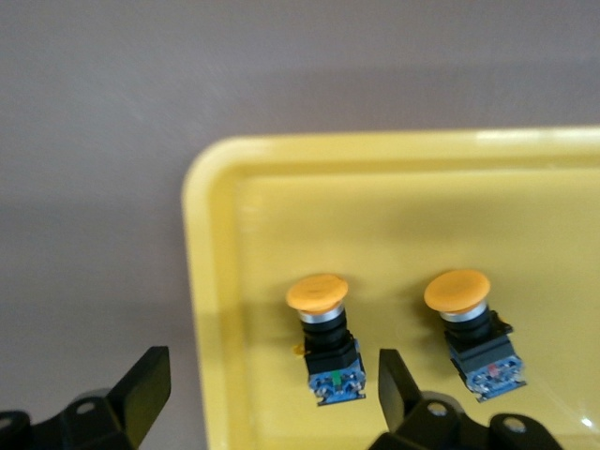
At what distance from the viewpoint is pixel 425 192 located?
231mm

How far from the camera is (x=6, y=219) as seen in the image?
9.41 inches

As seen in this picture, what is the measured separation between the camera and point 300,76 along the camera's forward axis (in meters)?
0.219

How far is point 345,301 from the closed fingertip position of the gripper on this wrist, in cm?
9.3

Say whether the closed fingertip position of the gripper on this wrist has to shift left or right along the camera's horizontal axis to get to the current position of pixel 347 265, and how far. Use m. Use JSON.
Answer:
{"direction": "right", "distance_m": 0.041}

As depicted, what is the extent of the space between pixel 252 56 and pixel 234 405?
0.230m

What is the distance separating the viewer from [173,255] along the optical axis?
24.3 centimetres

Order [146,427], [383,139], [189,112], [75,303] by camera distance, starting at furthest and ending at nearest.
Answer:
1. [75,303]
2. [189,112]
3. [383,139]
4. [146,427]

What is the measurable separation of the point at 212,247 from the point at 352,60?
14.0 cm

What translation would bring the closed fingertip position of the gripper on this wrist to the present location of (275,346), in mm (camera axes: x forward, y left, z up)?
(92, 8, -25)

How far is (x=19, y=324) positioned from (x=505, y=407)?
355 millimetres

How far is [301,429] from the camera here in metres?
0.268

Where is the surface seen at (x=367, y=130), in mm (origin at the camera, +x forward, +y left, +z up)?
(225, -40, 59)

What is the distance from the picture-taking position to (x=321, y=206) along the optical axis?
0.770 feet

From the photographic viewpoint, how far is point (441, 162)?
219mm

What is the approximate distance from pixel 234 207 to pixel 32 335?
0.175 meters

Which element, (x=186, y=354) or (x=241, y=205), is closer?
(x=241, y=205)

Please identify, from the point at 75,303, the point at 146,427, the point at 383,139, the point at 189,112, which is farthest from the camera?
the point at 75,303

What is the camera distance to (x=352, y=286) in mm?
245

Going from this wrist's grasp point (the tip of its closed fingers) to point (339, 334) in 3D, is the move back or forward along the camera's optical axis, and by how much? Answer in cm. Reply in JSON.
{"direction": "forward", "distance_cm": 5.8}

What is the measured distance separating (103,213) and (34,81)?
9.0 cm

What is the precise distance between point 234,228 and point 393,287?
11.3 centimetres

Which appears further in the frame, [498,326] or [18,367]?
[18,367]

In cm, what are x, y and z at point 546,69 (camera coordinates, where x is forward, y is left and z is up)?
(21.5, -14.6, 9.4)

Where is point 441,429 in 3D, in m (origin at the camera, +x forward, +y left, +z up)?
(0.097, -0.037, -0.055)

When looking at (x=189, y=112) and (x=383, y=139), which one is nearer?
(x=383, y=139)

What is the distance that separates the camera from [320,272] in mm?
244
